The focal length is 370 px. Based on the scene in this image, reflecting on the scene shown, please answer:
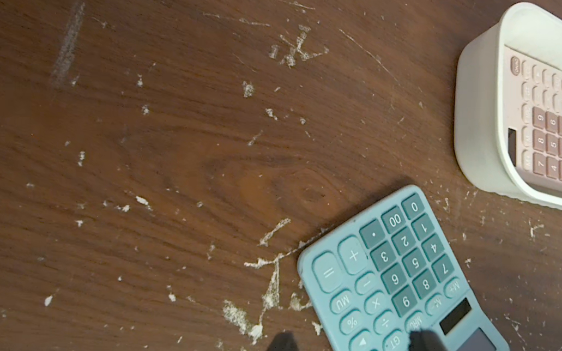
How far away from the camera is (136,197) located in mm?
238

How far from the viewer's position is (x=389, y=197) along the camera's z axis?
0.914 ft

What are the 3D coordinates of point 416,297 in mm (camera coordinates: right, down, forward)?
(101, 84, 265)

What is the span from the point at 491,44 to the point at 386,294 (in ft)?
0.687

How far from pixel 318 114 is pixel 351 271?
11.0 centimetres

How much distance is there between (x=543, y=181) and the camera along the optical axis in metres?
0.308

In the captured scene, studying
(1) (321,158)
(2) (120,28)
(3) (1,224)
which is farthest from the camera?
(1) (321,158)

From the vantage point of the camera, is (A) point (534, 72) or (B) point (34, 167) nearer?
(B) point (34, 167)

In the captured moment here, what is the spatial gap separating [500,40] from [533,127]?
0.322 ft

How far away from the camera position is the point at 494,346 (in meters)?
0.266

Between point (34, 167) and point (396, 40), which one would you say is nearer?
point (34, 167)

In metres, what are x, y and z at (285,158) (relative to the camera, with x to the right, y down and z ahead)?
(0.006, -0.012, 0.268)

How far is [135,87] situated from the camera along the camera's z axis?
0.796 feet

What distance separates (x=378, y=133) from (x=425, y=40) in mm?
106

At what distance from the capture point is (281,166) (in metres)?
0.267

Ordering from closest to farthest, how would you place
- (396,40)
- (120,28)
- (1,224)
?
(1,224)
(120,28)
(396,40)

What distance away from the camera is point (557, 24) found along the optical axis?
29.1 cm

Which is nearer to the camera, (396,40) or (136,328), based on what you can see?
(136,328)

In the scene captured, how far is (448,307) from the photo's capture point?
26.9cm

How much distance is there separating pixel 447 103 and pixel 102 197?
0.281 metres

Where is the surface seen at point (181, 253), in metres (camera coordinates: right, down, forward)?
(-0.057, 0.043, 0.244)

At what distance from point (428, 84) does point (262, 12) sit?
160mm

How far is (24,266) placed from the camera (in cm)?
22.1
